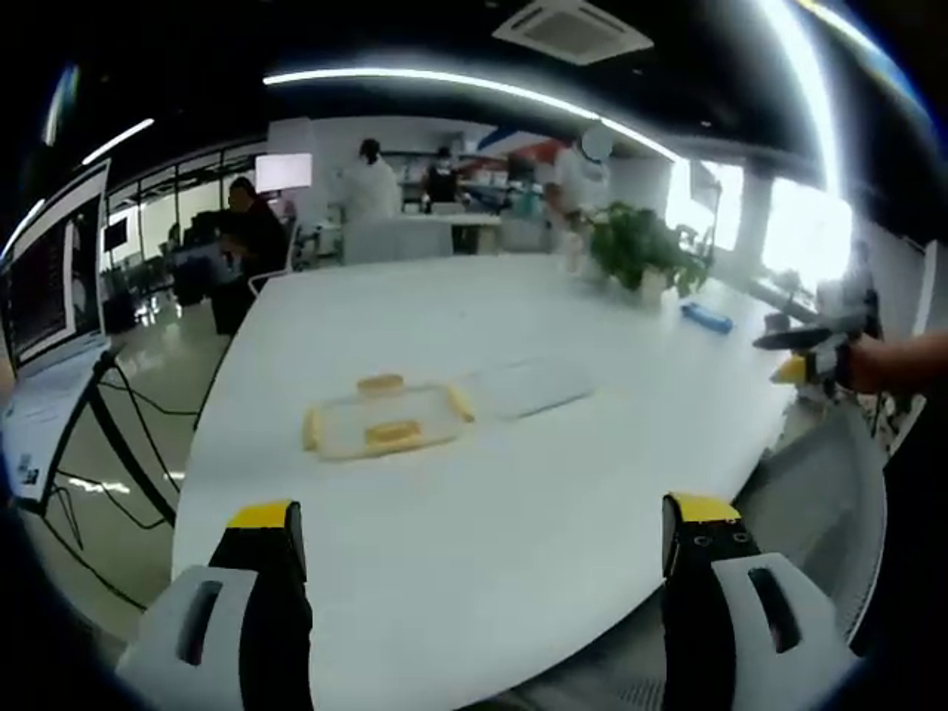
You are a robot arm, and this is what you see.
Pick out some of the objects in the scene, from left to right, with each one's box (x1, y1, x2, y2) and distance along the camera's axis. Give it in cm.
computer monitor: [255, 153, 313, 193], 198.0 cm
clear plastic container: [304, 376, 473, 461], 37.0 cm
clear plastic container: [456, 358, 594, 422], 44.7 cm
computer monitor: [508, 154, 536, 185], 423.7 cm
green potted plant: [590, 201, 712, 301], 77.9 cm
blue object: [680, 302, 733, 335], 80.0 cm

